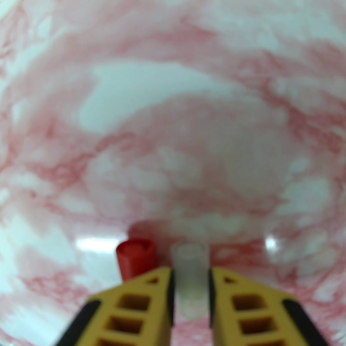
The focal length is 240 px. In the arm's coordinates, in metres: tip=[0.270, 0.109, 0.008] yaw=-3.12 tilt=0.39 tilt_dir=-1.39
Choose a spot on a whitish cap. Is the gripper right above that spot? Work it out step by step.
Whitish cap: pixel (188, 262)
Going straight down, the gripper lands at: (198, 280)
Error right in the picture: about -0.004 m
Error up in the picture: about 0.012 m
Picture right, in the arm's axes = (cos(yaw), sin(yaw)) = (cos(-3.12), sin(-3.12)) = (-1.000, -0.022)
Picture up, in the arm's axes = (-sin(yaw), cos(yaw)) = (0.022, -1.000)
Move = error right * picture right + error up * picture up = -0.004 * (-1.000, -0.022) + 0.012 * (0.022, -1.000) = (0.004, -0.012) m
Goal = tip + move = (0.270, 0.109) + (0.004, -0.012) = (0.274, 0.097) m
Length of the move = sqrt(0.004^2 + (-0.012)^2) = 0.013 m
Lined up (within 0.02 m)? 0.013 < 0.02, so yes
